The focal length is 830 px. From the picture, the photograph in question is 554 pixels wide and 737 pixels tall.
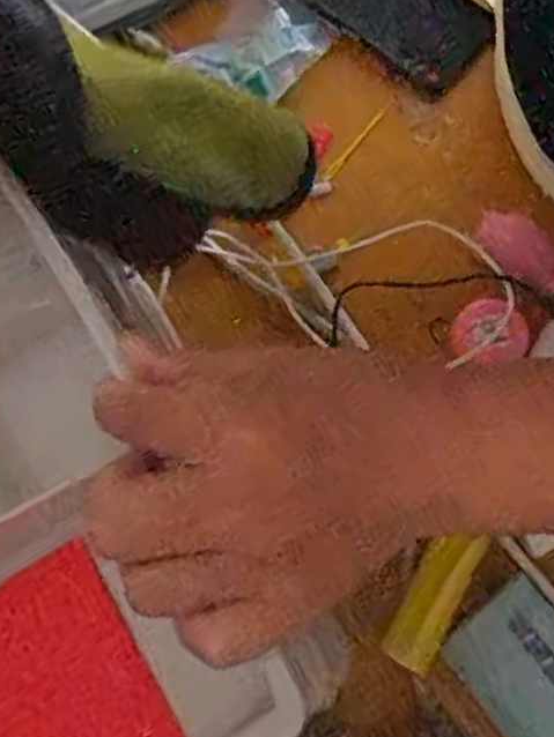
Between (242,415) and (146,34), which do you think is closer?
(242,415)

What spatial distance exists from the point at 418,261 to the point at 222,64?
0.610 ft

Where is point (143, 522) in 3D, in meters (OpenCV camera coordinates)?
(-0.038, 0.044, 0.251)

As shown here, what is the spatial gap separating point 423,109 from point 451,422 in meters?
0.360

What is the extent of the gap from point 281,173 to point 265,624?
19.9cm

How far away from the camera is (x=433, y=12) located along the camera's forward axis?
558 mm

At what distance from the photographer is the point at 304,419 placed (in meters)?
0.260

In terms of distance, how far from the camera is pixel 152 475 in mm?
255

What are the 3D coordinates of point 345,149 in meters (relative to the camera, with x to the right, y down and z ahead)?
(0.047, -0.150, 0.555)

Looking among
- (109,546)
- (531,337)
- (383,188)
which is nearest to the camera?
(109,546)

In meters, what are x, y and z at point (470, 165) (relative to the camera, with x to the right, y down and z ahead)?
(0.131, -0.137, 0.540)

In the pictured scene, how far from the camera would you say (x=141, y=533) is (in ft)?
0.821

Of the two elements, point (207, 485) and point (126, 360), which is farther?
point (126, 360)

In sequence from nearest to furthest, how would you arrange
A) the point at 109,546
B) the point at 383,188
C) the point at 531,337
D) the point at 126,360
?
the point at 109,546
the point at 126,360
the point at 531,337
the point at 383,188

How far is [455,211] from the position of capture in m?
0.529

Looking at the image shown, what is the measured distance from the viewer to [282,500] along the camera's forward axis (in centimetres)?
25.2

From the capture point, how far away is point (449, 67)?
558mm

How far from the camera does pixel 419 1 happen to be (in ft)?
1.838

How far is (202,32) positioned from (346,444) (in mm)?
440

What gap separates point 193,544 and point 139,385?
0.183 feet

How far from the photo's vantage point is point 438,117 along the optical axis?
1.817 ft

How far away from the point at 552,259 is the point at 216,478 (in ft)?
1.059
